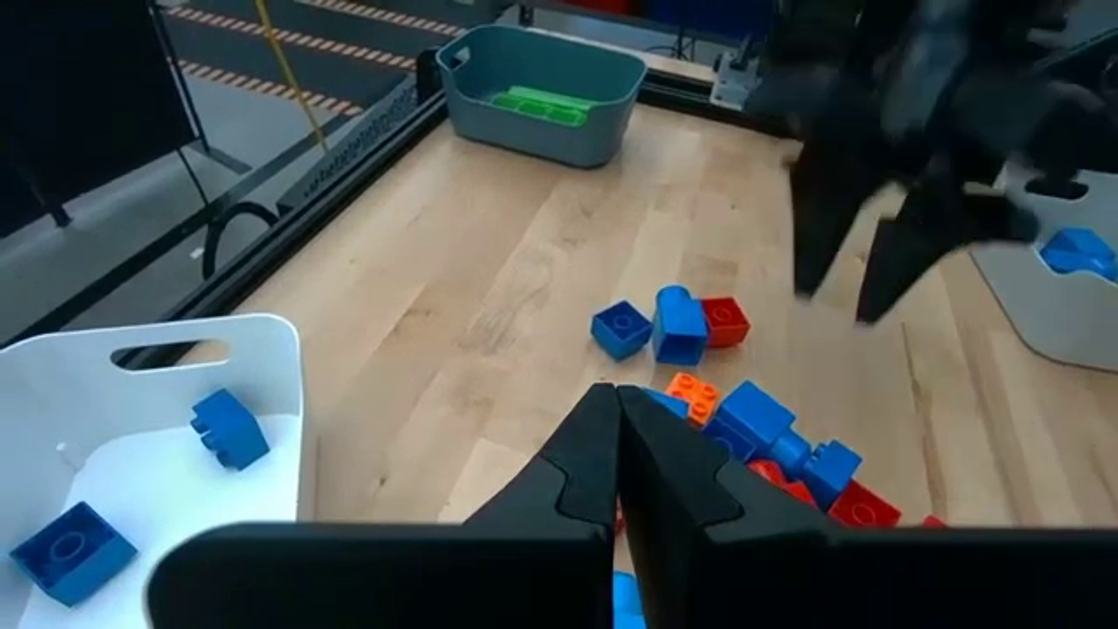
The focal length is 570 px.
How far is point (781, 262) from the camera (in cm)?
50.6
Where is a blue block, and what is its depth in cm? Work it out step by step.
Position in the image: (75, 552)
Opposite edges: (49, 525), (100, 587)
Size in pixels = √((100 − 49)² + (587 − 525)²) = 80 px
True size ≈ 3.9 cm
Depth = focal length × true size / size in pixels = 570 × 3.9 / 80 = 27.8 cm
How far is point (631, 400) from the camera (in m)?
0.095
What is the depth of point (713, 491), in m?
0.064
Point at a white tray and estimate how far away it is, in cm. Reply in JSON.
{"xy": [133, 465], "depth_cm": 31.1}
